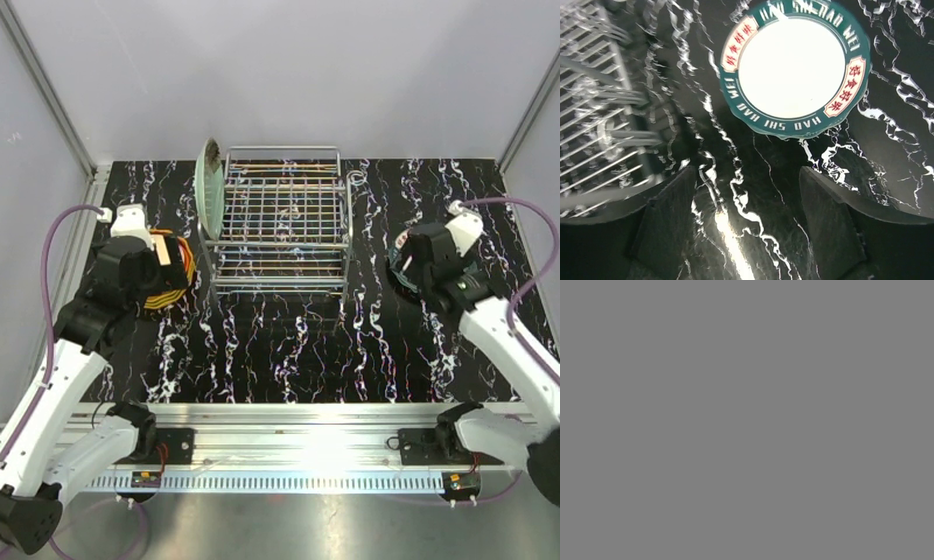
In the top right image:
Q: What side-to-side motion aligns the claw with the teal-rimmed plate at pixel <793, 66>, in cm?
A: right by 6.5 cm
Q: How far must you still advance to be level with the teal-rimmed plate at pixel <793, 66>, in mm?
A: 210 mm
